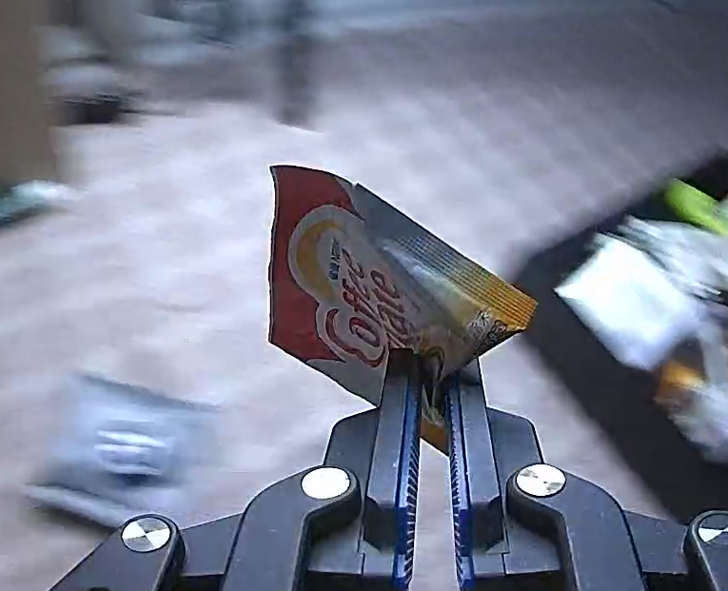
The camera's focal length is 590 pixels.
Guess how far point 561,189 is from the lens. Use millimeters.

396 millimeters

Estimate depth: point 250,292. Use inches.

11 inches

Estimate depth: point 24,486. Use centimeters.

21 centimeters

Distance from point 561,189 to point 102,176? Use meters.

0.31 meters

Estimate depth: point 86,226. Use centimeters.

29 centimeters

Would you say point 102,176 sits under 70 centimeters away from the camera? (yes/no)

yes

